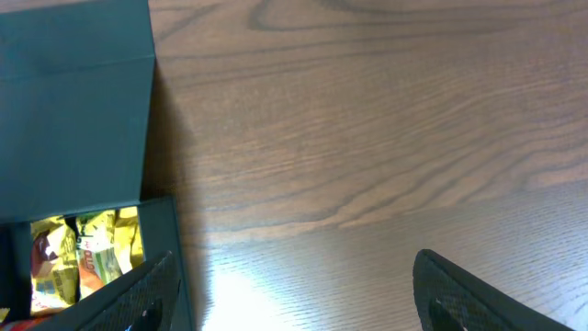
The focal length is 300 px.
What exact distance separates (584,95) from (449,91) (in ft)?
0.525

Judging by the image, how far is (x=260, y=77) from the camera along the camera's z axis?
350 mm

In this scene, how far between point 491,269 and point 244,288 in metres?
0.293

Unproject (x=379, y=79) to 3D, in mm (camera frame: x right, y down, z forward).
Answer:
(104, -99, 350)

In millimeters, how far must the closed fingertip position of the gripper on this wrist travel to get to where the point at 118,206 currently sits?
234

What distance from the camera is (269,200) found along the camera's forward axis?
13.79 inches

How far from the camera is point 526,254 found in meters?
0.350

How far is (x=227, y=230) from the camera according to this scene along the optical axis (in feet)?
1.148

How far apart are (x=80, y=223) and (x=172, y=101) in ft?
0.550

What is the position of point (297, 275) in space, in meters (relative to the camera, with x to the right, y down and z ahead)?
(0.007, 0.131, 0.350)

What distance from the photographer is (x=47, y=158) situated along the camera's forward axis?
295mm

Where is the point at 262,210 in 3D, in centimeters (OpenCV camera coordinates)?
(-3.4, 5.4, 35.0)

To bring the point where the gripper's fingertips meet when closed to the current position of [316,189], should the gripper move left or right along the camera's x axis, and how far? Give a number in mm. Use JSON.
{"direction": "right", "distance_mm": 30}

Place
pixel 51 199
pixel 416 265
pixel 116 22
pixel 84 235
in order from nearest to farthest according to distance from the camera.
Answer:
pixel 416 265 → pixel 51 199 → pixel 84 235 → pixel 116 22

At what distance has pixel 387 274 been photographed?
0.350 m

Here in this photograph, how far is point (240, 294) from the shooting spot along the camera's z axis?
0.350m

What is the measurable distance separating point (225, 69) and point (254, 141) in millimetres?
91

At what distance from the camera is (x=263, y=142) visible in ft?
1.149

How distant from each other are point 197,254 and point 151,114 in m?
0.173

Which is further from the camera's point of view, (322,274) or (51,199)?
(322,274)

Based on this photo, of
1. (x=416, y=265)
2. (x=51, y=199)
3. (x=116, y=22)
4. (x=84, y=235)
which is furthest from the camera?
(x=116, y=22)

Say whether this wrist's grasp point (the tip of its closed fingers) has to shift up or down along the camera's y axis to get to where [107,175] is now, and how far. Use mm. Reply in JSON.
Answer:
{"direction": "up", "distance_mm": 24}

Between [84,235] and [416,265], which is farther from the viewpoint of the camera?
[84,235]

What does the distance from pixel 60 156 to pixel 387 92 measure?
0.356 metres

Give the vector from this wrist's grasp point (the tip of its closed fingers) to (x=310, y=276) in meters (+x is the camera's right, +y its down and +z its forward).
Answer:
(0.022, 0.097, 0.255)

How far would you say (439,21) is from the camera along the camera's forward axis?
1.151 feet

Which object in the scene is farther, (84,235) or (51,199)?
(84,235)
